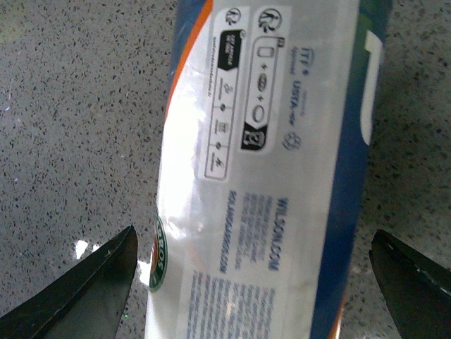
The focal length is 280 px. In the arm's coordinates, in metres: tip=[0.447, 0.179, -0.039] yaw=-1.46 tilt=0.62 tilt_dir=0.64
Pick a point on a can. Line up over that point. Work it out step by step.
Can: pixel (266, 135)
Spot straight below the gripper: (247, 236)
Offset right in the picture ~ 0.012 m
Offset up in the picture ~ 0.032 m
Picture right, in the arm's axes = (cos(yaw), sin(yaw)) = (cos(-1.46), sin(-1.46)) = (0.111, -0.994)
Picture up, in the arm's axes = (-sin(yaw), cos(yaw)) = (0.994, 0.111)
Move = offset right * picture right + offset up * picture up = 0.012 * (0.111, -0.994) + 0.032 * (0.994, 0.111) = (0.033, -0.008) m
Target = tip + move = (0.447, 0.179) + (0.033, -0.008) = (0.480, 0.171) m
Distance to move = sqrt(0.033**2 + (-0.008)**2) = 0.034 m
Already lined up (within 0.02 m)? 0.034 >= 0.02, so no
